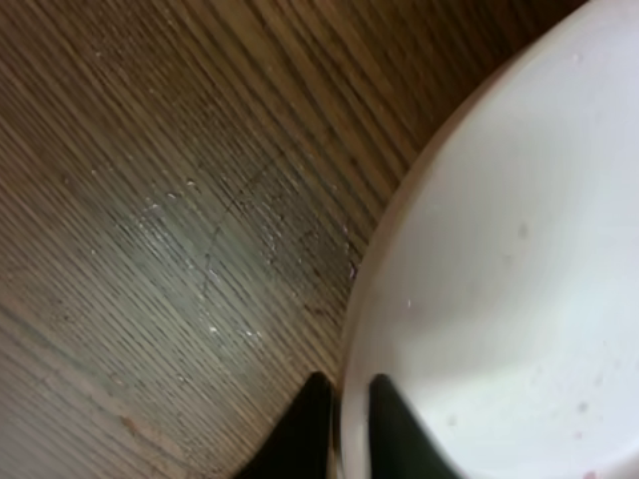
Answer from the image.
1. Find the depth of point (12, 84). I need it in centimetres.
13.7 cm
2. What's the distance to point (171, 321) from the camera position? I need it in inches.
6.5 in
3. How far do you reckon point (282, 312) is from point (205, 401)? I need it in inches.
2.1 in
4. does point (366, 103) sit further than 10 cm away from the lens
yes
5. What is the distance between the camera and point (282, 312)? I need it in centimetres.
16.1 cm
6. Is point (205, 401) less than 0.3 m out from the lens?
yes
